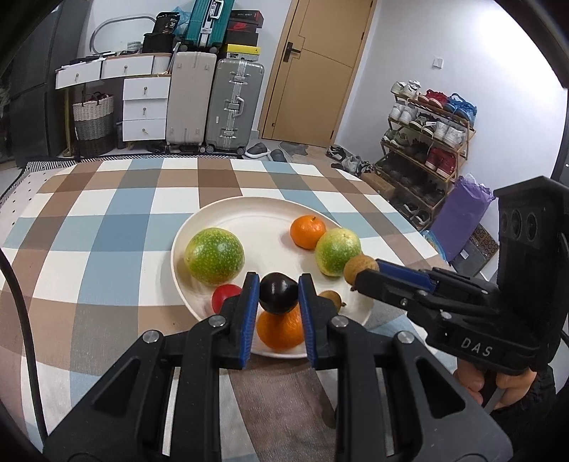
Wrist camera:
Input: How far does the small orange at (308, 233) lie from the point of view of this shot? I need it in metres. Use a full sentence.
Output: The small orange at (308, 233) sits 0.273 metres from the camera.
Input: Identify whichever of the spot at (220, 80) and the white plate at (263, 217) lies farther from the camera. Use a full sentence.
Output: From the camera's viewpoint, the farther of the spot at (220, 80) and the white plate at (263, 217) is the spot at (220, 80).
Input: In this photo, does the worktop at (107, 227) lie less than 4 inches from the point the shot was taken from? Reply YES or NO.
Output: NO.
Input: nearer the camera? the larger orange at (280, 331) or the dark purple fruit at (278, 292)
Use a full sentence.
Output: Of the dark purple fruit at (278, 292) and the larger orange at (280, 331), the one nearer the lens is the dark purple fruit.
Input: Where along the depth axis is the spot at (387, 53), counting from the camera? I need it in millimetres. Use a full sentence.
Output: The spot at (387, 53) lies at roughly 1674 millimetres from the camera.
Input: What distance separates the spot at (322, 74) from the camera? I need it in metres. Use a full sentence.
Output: The distance from the camera to the spot at (322, 74) is 2.028 metres.
